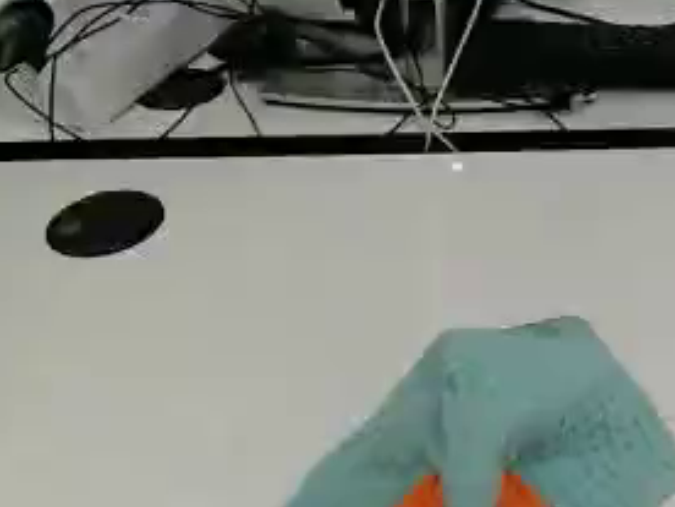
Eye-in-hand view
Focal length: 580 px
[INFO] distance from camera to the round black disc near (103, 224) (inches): 20.6
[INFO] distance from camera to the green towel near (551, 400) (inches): 6.8
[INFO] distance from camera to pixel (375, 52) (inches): 26.8
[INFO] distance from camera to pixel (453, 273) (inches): 17.0
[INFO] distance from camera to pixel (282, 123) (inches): 24.4
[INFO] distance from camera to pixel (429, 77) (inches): 24.2
